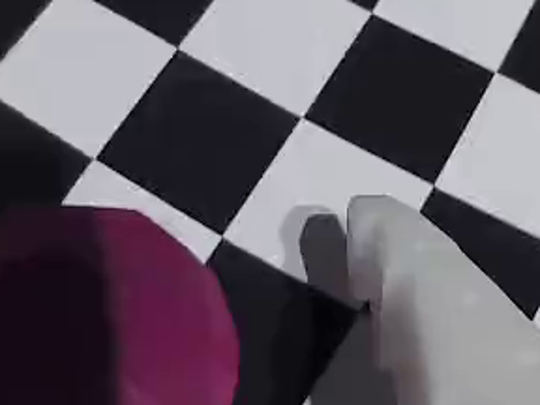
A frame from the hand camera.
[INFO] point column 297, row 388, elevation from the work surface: 0.0 cm
